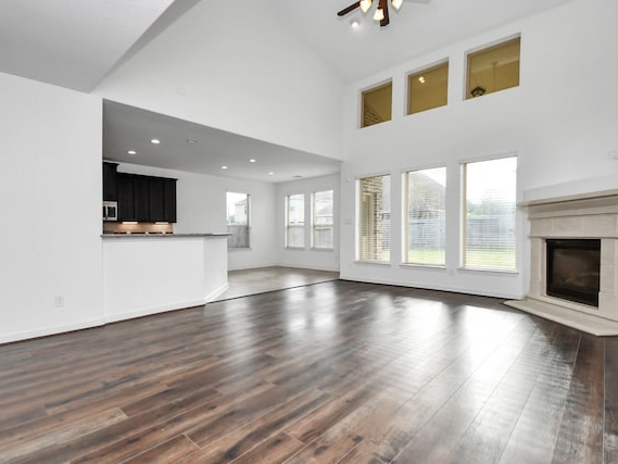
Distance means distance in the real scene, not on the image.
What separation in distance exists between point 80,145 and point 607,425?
5149mm

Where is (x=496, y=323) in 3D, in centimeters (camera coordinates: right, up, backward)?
(224, -109, -381)

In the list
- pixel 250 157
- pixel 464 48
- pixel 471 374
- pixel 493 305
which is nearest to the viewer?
pixel 471 374

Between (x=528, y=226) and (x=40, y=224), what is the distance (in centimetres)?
638

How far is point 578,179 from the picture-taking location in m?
4.32

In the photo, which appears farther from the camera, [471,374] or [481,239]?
[481,239]

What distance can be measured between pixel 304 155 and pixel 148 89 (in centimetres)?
327

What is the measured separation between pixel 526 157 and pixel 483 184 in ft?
2.43

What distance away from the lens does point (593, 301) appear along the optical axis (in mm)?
3890

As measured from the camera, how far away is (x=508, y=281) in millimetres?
5121

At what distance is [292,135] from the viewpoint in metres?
6.16

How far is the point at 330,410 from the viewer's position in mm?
1982

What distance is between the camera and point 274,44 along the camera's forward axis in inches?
228

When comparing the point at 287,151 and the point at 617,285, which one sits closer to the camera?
the point at 617,285

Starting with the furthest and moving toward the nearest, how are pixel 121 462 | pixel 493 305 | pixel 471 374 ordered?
pixel 493 305 > pixel 471 374 > pixel 121 462

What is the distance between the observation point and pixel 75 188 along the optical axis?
3.71 meters

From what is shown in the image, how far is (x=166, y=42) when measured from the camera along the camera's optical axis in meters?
4.30

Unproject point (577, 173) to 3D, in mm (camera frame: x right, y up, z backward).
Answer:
(3766, 823, -4464)

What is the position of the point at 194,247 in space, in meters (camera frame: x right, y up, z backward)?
(-1.72, -0.23, -4.95)

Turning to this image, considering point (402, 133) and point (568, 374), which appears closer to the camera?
point (568, 374)

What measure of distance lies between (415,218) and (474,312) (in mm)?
2491

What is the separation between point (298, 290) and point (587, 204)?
14.6 feet

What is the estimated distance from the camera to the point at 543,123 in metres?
4.79
